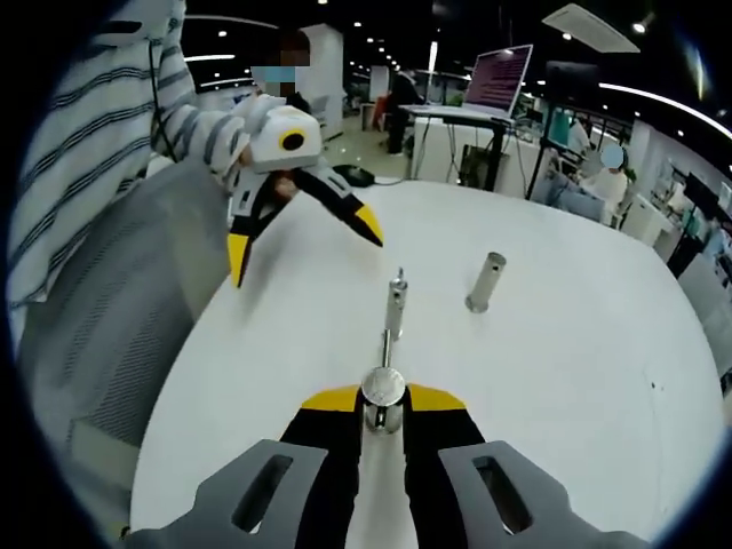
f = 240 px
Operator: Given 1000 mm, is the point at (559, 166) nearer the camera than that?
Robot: nope
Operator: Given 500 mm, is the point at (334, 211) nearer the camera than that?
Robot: yep
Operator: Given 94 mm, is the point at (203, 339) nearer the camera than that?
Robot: nope
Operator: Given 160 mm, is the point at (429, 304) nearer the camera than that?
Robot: nope
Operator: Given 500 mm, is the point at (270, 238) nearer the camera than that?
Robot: yep
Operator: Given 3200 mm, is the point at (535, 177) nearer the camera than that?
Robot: yep
